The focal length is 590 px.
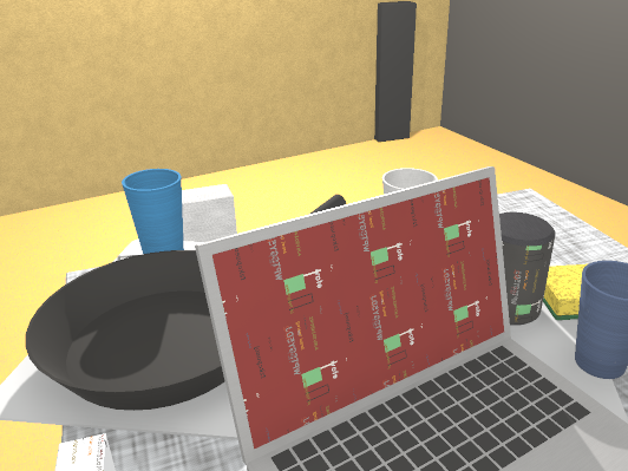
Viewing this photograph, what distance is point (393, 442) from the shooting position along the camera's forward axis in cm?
49.7

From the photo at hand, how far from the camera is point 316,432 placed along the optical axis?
20.11 inches

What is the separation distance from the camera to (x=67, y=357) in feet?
2.055

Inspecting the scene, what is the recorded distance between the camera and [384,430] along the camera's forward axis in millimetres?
509

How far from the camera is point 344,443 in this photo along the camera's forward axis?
49.8 centimetres

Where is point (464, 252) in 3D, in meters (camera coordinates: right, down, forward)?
(0.147, 0.016, 0.565)

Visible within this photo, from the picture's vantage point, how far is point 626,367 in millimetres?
565

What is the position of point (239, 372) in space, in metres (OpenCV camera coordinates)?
(-0.058, 0.108, 0.472)

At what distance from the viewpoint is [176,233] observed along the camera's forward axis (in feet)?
2.508

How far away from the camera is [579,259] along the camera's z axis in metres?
0.773

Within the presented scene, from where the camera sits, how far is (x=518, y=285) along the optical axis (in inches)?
24.31

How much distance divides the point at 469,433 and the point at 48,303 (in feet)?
1.452

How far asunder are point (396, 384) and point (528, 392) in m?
0.124

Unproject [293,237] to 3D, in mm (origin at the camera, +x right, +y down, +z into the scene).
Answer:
(-16, 2, 478)

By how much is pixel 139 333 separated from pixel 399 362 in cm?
28.7

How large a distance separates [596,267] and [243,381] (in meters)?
0.361
